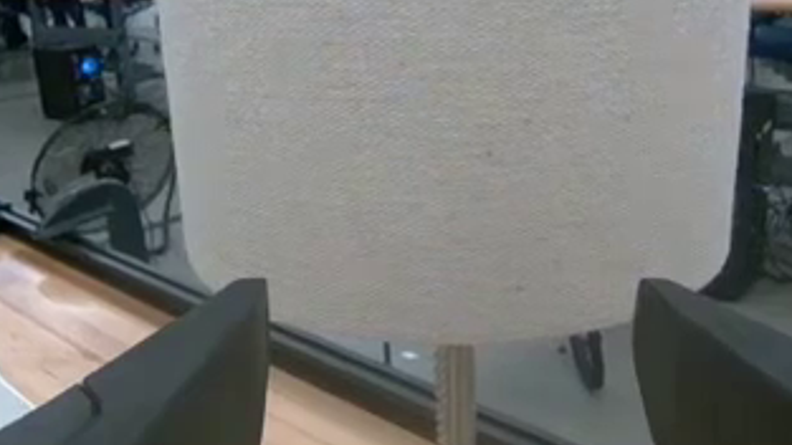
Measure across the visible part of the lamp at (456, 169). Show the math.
Physical span ≈ 13.4 cm
Endpoints: (180, 169), (732, 169)
Span in the image = 732 − 180 = 552 px
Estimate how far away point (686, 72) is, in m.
0.183
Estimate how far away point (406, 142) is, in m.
0.187
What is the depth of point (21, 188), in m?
2.793
